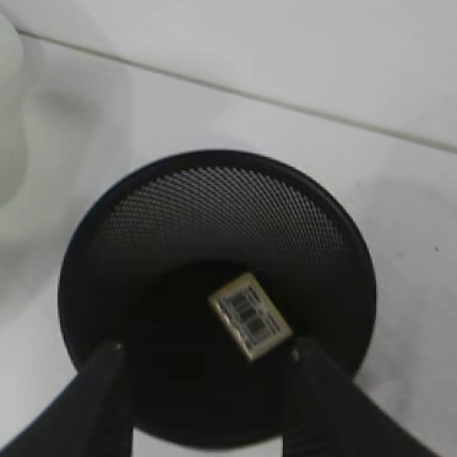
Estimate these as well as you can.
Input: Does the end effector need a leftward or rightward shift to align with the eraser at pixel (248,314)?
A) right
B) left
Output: A
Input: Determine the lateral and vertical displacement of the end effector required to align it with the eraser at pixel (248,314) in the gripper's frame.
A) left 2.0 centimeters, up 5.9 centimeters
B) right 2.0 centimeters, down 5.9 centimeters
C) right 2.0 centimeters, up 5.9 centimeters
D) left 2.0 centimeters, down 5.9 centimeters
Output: B
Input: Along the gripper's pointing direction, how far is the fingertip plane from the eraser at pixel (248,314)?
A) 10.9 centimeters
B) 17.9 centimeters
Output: A
